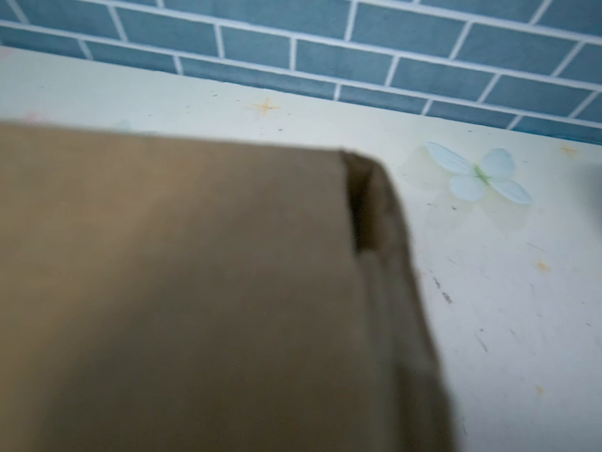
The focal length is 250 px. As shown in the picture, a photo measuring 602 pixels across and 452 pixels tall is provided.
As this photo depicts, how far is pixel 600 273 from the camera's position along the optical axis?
0.222 m

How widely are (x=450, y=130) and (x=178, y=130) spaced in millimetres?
318

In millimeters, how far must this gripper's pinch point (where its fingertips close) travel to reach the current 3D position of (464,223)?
220

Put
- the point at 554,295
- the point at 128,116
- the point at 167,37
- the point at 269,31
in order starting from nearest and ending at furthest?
the point at 554,295 → the point at 128,116 → the point at 269,31 → the point at 167,37

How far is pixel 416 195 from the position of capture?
0.253m

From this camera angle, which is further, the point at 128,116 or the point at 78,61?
the point at 78,61

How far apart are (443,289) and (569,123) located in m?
0.341

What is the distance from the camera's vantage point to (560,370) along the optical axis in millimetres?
173

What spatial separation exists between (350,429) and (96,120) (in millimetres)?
340

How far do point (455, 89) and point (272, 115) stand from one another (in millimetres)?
239

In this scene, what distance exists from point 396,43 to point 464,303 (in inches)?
10.93

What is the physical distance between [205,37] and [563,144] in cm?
47.0

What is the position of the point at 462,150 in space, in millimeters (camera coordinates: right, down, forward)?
(190, -82, 299)

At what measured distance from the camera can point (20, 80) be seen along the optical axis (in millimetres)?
296

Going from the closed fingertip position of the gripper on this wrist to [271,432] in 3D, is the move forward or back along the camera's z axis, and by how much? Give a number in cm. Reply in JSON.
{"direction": "back", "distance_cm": 1.8}

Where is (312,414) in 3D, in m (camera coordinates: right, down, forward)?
(0.004, 0.054, 0.076)

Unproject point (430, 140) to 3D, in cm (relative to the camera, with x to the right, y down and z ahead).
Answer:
(15.4, -9.4, 30.3)

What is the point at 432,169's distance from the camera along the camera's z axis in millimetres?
276

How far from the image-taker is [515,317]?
0.192m

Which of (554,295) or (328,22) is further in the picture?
(328,22)

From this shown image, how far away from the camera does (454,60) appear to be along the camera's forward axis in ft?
1.008

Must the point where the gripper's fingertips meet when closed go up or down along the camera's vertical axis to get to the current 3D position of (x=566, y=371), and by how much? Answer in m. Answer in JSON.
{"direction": "down", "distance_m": 0.042}

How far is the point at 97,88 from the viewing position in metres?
0.300

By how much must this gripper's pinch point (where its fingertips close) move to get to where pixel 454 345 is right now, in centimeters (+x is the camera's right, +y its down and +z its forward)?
(10.9, 2.6, 8.4)

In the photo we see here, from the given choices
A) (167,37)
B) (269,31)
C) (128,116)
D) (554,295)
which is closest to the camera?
(554,295)

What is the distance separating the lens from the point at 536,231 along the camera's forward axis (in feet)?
0.793

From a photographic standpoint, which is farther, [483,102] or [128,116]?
[483,102]
